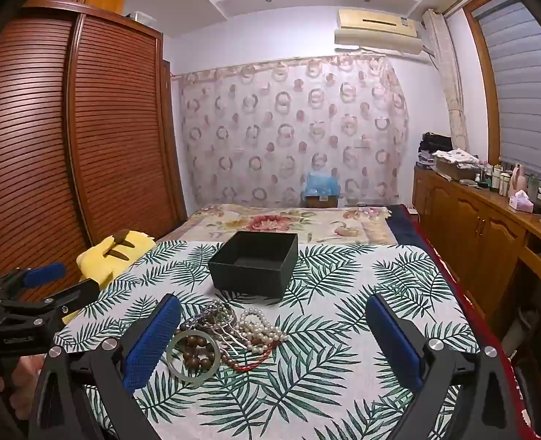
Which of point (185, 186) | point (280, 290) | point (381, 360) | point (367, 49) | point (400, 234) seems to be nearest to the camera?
point (381, 360)

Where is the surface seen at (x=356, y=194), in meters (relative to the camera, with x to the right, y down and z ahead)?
(0.859, -0.263, 2.144)

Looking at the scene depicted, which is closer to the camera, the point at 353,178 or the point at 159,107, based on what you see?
the point at 159,107

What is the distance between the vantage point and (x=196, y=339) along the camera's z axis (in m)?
0.25

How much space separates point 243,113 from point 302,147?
68.2cm

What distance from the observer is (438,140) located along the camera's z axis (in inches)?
62.26

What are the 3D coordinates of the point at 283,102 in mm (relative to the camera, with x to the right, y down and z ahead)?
(122, -1147, 1981)

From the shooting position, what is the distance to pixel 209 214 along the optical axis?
4.978ft

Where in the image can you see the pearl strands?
(262, 327)

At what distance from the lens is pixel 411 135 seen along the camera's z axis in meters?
1.83

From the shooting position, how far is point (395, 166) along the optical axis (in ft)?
6.40

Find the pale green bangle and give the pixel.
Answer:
(192, 356)

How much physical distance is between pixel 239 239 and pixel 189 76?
7.798 feet

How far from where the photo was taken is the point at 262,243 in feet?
1.51

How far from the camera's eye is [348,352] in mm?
232

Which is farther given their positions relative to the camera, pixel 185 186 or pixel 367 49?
pixel 185 186

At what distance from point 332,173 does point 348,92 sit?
0.84 m

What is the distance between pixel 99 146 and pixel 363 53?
7.511 feet

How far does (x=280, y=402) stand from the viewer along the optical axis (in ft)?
0.59
